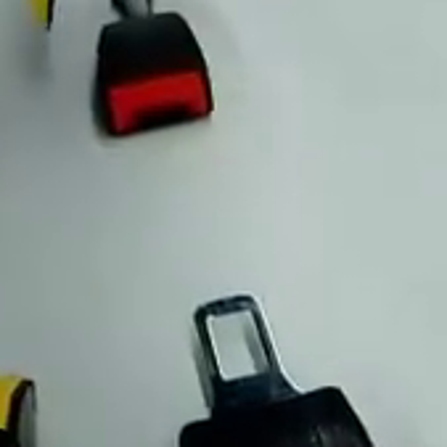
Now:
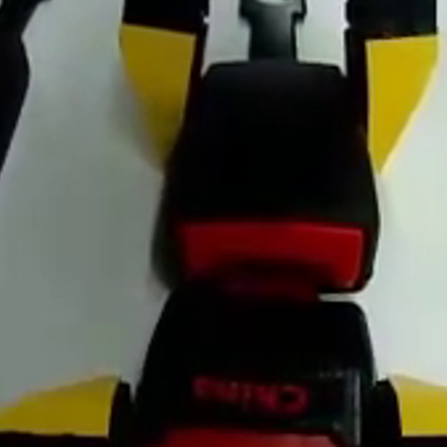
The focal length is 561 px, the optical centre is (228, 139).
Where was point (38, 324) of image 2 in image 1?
[26, 173]
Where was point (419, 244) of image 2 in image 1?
[232, 90]
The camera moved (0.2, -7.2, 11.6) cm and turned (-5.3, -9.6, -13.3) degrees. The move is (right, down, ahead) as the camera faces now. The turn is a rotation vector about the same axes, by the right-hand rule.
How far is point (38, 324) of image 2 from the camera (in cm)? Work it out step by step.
In image 1: (26, 173)
Lens distortion: too large to triangulate
Depth ≈ 13.5 cm
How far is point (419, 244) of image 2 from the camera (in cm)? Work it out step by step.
In image 1: (232, 90)
Lens distortion: too large to triangulate
Depth ≈ 15.0 cm
